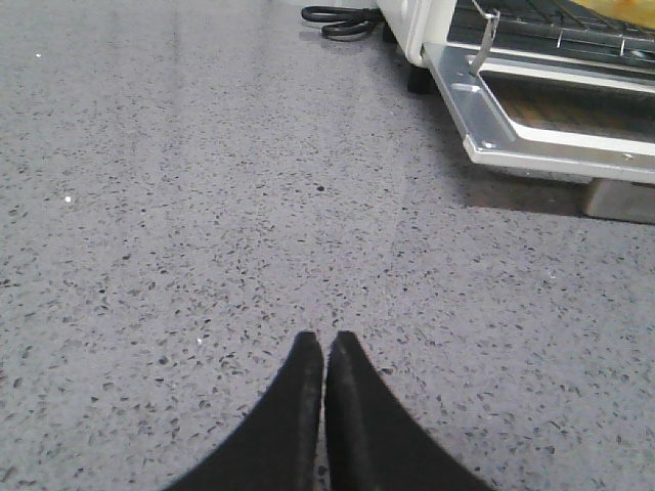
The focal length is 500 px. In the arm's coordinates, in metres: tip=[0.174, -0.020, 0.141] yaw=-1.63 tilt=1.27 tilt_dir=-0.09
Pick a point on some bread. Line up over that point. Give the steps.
Bread: pixel (632, 15)
Where the gripper would land: (303, 460)
Offset right in the image ≈ 0.195 m
Offset up in the image ≈ 0.275 m
Image right, in the arm's axes = (cos(yaw), sin(yaw)) = (cos(-1.63), sin(-1.63)) = (-0.059, -0.998)
Image up, in the arm's axes = (-sin(yaw), cos(yaw)) = (0.998, -0.059)
Move = offset right · image right + offset up · image up = 0.195 · (-0.059, -0.998) + 0.275 · (0.998, -0.059) = (0.263, -0.211) m
Target = tip + move = (0.174, -0.020) + (0.263, -0.211) = (0.437, -0.231) m
Length of the move = √(0.263² + (-0.211)²) = 0.337 m
Lined up to begin with (within 0.02 m)? 0.337 ≥ 0.02, so no
